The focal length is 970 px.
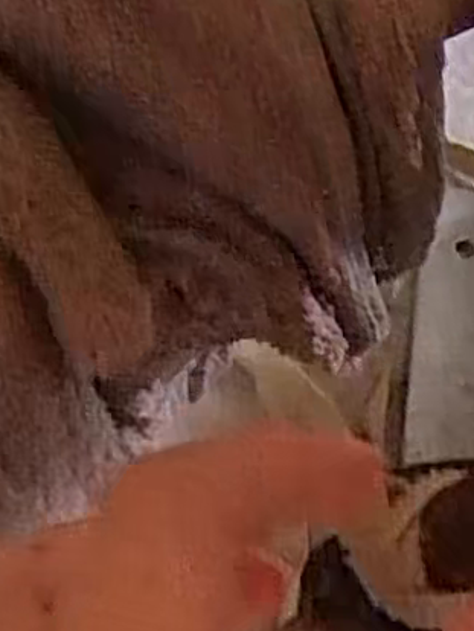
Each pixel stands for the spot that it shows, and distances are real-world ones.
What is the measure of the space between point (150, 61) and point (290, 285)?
6.2 cm

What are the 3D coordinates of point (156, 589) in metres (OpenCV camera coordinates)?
(-0.010, 0.034, 0.122)

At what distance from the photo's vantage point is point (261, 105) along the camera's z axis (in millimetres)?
198

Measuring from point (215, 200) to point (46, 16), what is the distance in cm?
5.3

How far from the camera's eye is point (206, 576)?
0.123m

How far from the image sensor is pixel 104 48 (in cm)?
19.1

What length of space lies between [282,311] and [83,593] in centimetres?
11.5

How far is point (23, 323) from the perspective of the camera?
172 millimetres

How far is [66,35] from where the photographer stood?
7.47 inches

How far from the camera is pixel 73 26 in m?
0.189

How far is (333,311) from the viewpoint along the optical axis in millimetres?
232

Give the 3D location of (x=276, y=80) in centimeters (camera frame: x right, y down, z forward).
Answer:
(0.8, -4.7, 19.4)

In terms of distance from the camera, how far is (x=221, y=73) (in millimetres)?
193

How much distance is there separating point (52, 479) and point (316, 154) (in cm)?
8.6

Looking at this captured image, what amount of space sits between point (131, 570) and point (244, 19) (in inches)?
4.30

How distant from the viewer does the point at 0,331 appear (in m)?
0.170

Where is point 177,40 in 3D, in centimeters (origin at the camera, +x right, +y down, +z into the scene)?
(-1.2, -5.4, 18.9)
